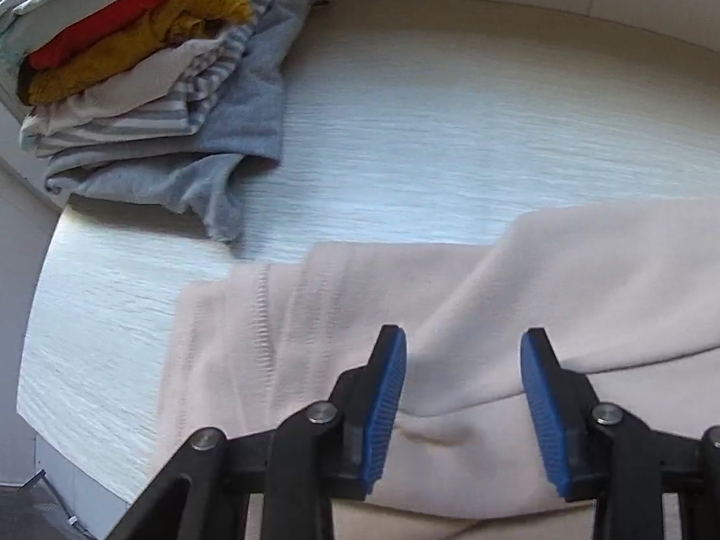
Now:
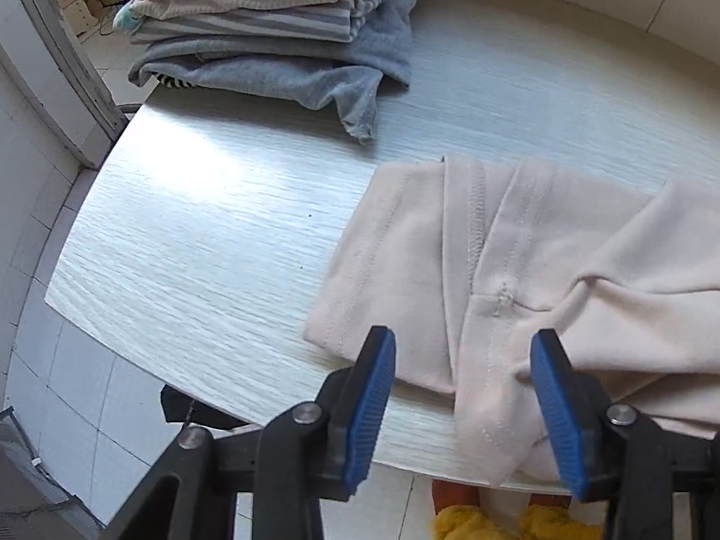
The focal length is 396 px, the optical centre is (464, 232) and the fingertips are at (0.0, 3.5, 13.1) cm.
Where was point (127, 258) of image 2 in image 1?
[64, 375]
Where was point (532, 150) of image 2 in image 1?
[417, 216]
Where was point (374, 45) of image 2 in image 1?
[228, 124]
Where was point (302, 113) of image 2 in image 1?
[175, 215]
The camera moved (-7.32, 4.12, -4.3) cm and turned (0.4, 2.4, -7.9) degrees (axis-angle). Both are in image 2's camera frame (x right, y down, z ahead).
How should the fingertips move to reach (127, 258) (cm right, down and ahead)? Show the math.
Match in image 1: (64, 375)
Lens distortion: too large to triangulate
Estimated depth ≈ 16.9 cm
Right of the camera ≈ -19.7 cm
Down from the camera ≈ 1.5 cm
From the fingertips = (right, down, depth) - fingertips = (-19.7, 1.5, 16.9) - (0.0, 3.5, 13.1) = (-19.7, -2.0, 3.8) cm
Would the fingertips close on that exact spot? no
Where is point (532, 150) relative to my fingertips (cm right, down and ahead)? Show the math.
Match in image 1: (417, 216)
Lens distortion: small
With the camera's turn undone = (417, 216) rotated by (-0.4, -2.4, 7.9) degrees = (403, 211)
Disparity in x = 403 - 532 = -129 px
Pixels from centre = 403 - 464 = -61 px
Depth = (focal length · move right - pixels from centre · move ahead) / disparity = (396 · (-7.32) - (-61) · (-4.3)) / (-129) = (-2898.72 - 262.3) / (-129) = -3161.02 / (-129) = 24.5 cm
Right of the camera ≈ 4.3 cm
Down from the camera ≈ -5.2 cm
From the fingertips = (right, down, depth) - fingertips = (4.3, -5.2, 24.5) - (0.0, 3.5, 13.1) = (4.3, -8.7, 11.4) cm
Would the fingertips close on that exact spot? no
